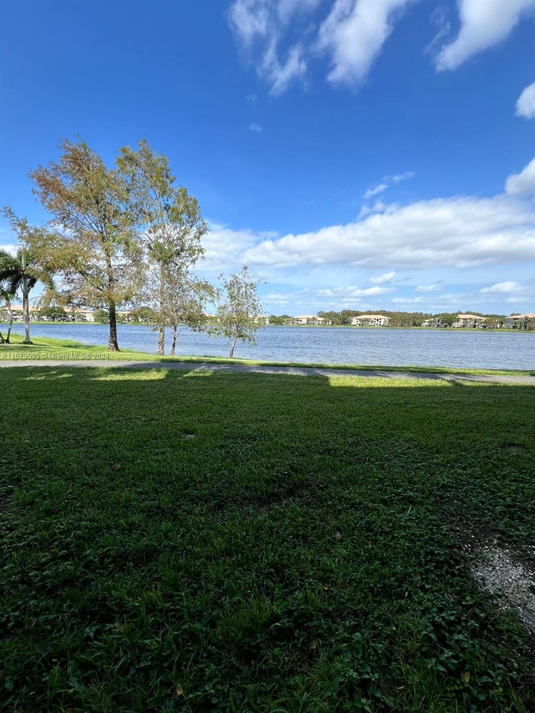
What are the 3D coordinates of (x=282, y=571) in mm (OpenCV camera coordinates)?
(89, 1318, 2031)

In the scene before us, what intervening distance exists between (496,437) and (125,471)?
4649 mm

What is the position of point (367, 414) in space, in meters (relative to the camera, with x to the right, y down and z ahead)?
(1.65, 0.96, 5.49)

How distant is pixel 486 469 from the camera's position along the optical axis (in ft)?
11.5

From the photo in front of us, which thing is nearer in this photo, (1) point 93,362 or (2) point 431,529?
(2) point 431,529

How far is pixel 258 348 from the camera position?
30.3 metres

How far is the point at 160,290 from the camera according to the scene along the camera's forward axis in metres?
17.5

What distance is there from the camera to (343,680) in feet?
4.64

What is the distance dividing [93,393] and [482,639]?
22.5 ft

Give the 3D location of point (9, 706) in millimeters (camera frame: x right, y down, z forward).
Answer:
(-1023, 1391, 1318)

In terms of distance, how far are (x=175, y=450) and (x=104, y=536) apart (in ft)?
4.98

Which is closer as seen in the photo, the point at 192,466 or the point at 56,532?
the point at 56,532

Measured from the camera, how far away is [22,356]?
506 inches

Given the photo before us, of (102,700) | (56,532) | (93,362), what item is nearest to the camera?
(102,700)

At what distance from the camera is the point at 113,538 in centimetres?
228

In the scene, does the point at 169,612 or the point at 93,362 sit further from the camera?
the point at 93,362

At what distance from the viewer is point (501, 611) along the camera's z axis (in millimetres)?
1794

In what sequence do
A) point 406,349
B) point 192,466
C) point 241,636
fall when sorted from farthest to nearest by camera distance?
point 406,349 → point 192,466 → point 241,636

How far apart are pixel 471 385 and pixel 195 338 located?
1571 inches

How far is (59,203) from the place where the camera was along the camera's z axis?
1602 cm

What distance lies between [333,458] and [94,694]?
270 centimetres

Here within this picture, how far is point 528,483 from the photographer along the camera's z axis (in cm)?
322

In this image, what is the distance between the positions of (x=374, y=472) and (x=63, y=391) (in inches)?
247
